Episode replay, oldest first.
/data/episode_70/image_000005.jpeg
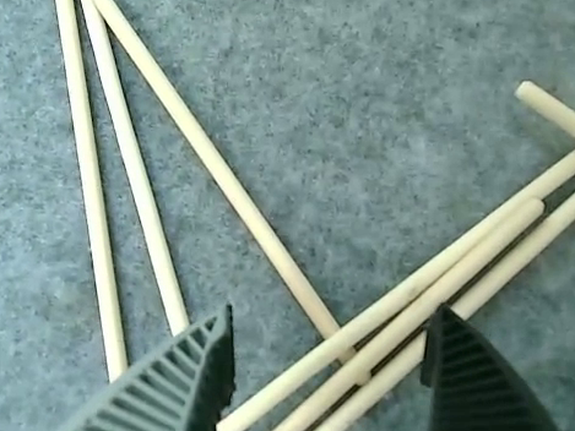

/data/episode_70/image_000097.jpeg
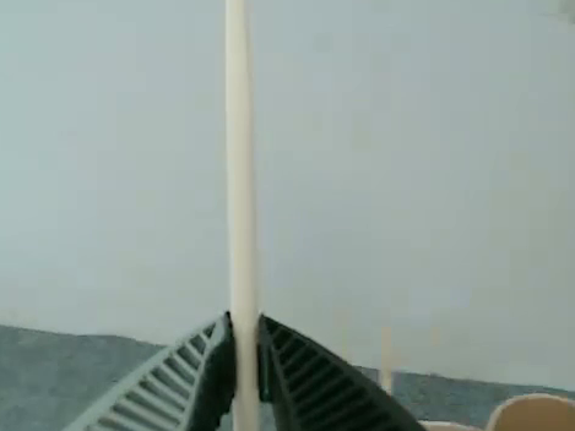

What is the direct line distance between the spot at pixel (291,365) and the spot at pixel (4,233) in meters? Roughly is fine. Approx. 0.42 metres
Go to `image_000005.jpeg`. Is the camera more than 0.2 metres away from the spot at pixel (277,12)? No
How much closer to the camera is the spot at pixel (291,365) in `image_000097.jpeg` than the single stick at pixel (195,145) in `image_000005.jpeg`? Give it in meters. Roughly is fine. 0.03 metres
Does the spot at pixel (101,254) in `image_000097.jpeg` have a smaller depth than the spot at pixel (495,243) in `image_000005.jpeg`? No
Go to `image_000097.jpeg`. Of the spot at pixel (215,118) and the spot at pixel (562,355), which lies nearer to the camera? The spot at pixel (215,118)
